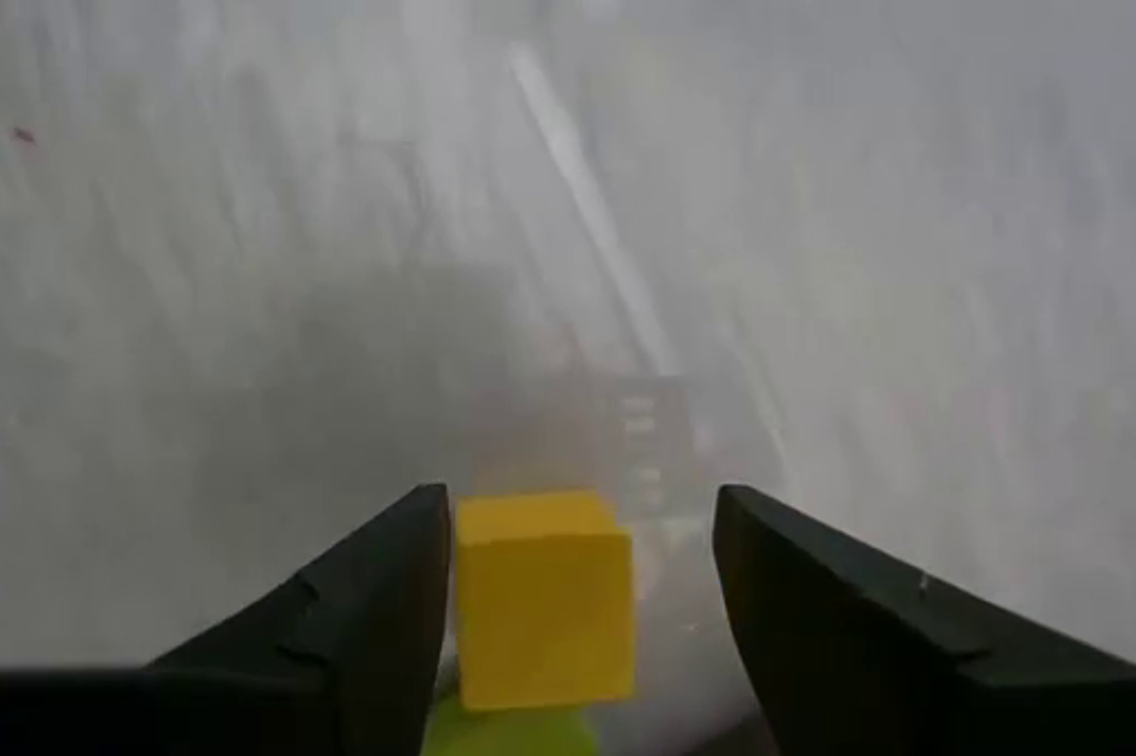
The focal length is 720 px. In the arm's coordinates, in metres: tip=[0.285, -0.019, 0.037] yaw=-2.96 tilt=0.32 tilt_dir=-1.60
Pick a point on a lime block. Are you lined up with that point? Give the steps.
Lime block: at (502, 748)
Where the gripper would land: (551, 485)
Offset right in the image ~ -0.010 m
Offset up in the image ~ -0.052 m
Image right, in the arm's axes = (cos(yaw), sin(yaw)) = (cos(-2.96), sin(-2.96)) = (-0.984, -0.181)
Image up, in the arm's axes = (-sin(yaw), cos(yaw)) = (0.181, -0.984)
Move = offset right * image right + offset up * image up = -0.010 * (-0.984, -0.181) + (-0.052) * (0.181, -0.984) = (0.000, 0.053) m
New position = tip + move = (0.285, -0.019) + (0.000, 0.053) = (0.285, 0.034) m
Length of the move = sqrt(0.000**2 + 0.053**2) = 0.053 m
Lined up (within 0.02 m)? 0.053 >= 0.02, so no
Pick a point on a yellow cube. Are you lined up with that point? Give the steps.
Yellow cube: at (544, 597)
Where the gripper would land: (551, 485)
Offset right in the image ~ -0.003 m
Offset up in the image ~ -0.016 m
Image right, in the arm's axes = (cos(yaw), sin(yaw)) = (cos(-2.96), sin(-2.96)) = (-0.984, -0.181)
Image up, in the arm's axes = (-sin(yaw), cos(yaw)) = (0.181, -0.984)
Move = offset right * image right + offset up * image up = -0.003 * (-0.984, -0.181) + (-0.016) * (0.181, -0.984) = (0.000, 0.016) m
New position = tip + move = (0.285, -0.019) + (0.000, 0.016) = (0.285, -0.003) m
Length of the move = sqrt(0.000**2 + 0.016**2) = 0.016 m
Lined up (within 0.02 m)? 0.016 < 0.02, so yes
